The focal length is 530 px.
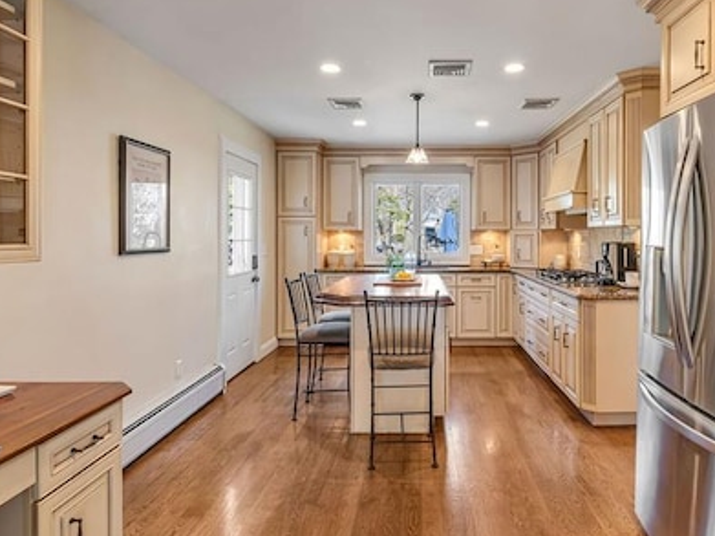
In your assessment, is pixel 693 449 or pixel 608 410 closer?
pixel 693 449

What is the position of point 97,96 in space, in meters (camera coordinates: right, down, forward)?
(-1.45, -0.99, 3.19)

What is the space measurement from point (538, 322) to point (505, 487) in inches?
102

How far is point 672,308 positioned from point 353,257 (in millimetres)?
5457

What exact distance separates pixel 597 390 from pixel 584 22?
2.54 metres

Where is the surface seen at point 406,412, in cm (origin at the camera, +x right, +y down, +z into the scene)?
(36, 99, 375)

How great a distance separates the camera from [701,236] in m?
1.76

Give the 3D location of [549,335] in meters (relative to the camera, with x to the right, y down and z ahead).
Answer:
(1.80, 0.62, 4.82)

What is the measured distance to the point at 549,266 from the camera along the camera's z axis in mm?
6630

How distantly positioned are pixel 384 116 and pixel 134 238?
273cm

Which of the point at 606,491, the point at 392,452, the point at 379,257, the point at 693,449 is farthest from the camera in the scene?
the point at 379,257

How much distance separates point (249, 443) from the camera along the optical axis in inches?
151

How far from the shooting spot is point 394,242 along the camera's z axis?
7.21 meters

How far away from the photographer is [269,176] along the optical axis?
6541 millimetres

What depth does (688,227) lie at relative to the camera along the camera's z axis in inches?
72.1

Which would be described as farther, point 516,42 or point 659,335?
point 516,42

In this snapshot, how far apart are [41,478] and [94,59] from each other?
2.31m

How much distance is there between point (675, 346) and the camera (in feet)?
6.43

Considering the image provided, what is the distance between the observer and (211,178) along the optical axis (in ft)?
15.8

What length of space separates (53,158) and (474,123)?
3.92m

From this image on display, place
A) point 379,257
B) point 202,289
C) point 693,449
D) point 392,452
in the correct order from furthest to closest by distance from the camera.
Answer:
point 379,257
point 202,289
point 392,452
point 693,449

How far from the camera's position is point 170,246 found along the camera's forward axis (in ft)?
13.5

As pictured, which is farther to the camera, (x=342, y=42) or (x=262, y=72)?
(x=262, y=72)
